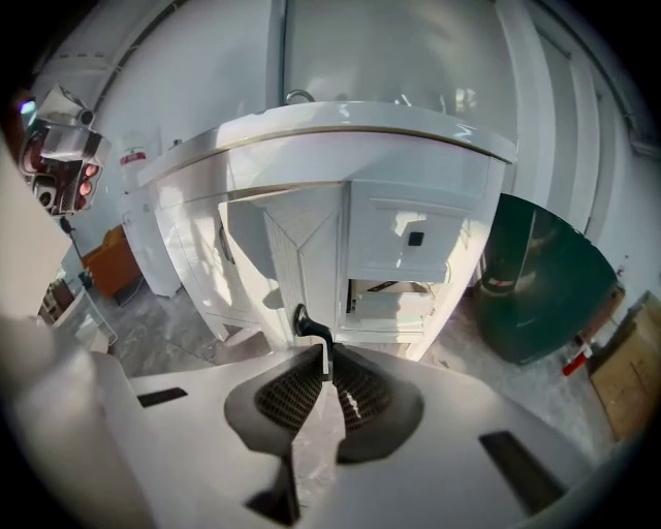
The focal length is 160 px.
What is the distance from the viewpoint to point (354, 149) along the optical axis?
0.759 feet

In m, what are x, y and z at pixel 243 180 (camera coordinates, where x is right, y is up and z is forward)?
(-0.186, 0.181, 0.283)

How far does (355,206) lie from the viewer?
0.927ft

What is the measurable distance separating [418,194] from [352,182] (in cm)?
12.5

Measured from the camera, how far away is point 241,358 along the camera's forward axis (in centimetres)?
61.1

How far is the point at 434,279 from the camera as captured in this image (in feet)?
1.100

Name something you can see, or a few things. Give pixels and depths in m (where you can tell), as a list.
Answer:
- sink [340,139]: 0.225 m
- partly open cabinet door [301,243]

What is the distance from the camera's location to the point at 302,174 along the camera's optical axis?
26.6 centimetres

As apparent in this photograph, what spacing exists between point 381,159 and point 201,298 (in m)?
0.734

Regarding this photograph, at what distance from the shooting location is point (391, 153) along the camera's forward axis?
22.5 cm

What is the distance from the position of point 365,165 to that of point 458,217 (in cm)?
21.3

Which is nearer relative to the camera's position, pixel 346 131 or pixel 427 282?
pixel 346 131

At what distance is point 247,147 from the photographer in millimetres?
243

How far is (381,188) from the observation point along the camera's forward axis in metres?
0.259

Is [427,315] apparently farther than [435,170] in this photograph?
Yes

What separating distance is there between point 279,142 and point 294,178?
0.245 feet

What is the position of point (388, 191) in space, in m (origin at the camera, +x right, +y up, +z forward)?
(0.106, 0.135, 0.260)

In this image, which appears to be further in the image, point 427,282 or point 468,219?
point 427,282
